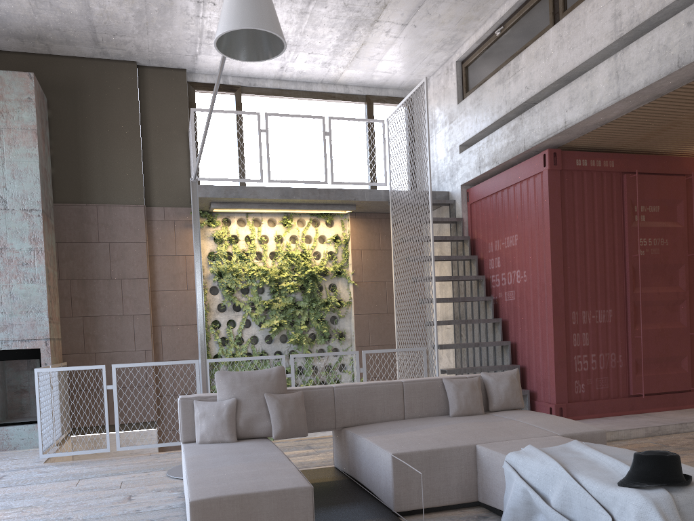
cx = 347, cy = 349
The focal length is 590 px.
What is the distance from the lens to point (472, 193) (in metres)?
8.35

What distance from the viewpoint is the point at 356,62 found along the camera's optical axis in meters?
8.59

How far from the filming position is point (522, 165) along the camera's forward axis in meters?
7.16

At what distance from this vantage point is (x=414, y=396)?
16.9ft

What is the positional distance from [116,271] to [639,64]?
664 cm

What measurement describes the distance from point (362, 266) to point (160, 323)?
3151mm

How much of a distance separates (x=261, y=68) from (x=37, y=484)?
645 cm

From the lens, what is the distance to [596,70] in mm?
5746

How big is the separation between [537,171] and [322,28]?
3312 millimetres

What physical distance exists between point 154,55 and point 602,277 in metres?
6.56

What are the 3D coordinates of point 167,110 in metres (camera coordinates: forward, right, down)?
(8.49, -2.57, -3.42)

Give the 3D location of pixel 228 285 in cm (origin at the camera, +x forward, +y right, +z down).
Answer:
(883, -176, -95)

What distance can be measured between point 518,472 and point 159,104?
7.48m

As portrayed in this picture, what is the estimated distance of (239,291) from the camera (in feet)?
29.4

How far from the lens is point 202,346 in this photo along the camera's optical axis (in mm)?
5567

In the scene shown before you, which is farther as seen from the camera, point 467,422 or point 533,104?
point 533,104

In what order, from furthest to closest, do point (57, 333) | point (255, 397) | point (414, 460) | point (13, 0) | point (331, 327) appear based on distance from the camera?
point (331, 327), point (57, 333), point (13, 0), point (255, 397), point (414, 460)

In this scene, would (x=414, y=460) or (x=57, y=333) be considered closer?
(x=414, y=460)

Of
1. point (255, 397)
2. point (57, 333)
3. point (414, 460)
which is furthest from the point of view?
point (57, 333)

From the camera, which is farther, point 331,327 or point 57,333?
point 331,327

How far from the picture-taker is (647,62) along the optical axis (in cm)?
514

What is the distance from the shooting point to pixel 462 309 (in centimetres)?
862

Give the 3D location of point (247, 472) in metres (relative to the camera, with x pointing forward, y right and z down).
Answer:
(3.50, -0.59, 0.72)
